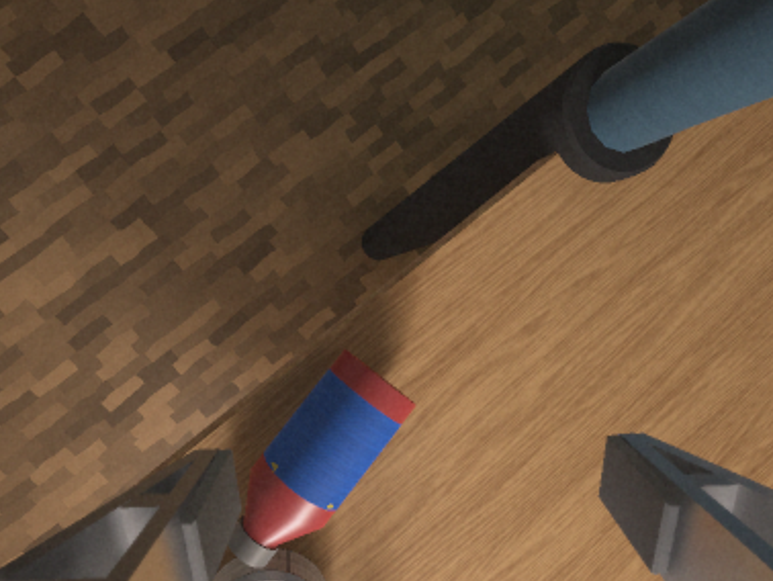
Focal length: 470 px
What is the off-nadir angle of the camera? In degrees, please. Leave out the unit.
12
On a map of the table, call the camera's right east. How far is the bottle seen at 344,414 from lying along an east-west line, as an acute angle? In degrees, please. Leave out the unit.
51
